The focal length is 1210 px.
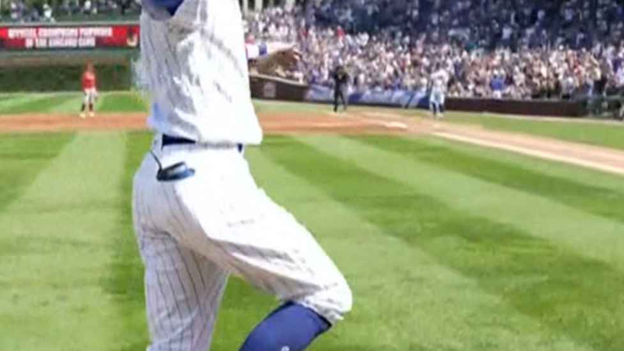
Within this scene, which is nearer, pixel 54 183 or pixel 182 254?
pixel 182 254

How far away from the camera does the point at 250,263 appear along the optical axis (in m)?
3.71

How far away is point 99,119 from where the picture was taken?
31807 mm

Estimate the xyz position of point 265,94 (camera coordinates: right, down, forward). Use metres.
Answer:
(-1.95, -3.40, 51.15)

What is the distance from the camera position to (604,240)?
10318mm

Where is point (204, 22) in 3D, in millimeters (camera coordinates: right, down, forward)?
(-326, -465, 3732)

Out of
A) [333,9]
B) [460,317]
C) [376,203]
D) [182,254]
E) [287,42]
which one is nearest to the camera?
[182,254]

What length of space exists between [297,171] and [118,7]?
4653 cm

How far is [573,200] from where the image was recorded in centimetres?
1333

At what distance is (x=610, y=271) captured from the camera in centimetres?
884

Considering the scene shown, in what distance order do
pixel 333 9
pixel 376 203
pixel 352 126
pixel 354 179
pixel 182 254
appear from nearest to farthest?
pixel 182 254 < pixel 376 203 < pixel 354 179 < pixel 352 126 < pixel 333 9

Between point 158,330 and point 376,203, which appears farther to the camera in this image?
point 376,203

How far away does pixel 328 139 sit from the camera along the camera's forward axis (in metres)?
23.7

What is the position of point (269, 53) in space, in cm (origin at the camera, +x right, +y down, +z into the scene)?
(-15, -42, 426)

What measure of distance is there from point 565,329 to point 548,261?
7.50 ft

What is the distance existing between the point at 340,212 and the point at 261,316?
505 cm

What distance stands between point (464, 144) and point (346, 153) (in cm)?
325

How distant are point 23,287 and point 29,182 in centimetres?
746

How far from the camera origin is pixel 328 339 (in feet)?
22.5

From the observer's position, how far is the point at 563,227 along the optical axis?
11.2 meters

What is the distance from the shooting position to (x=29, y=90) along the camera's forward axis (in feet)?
183

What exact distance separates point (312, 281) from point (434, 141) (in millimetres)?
19606

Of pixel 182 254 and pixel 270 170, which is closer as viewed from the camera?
pixel 182 254
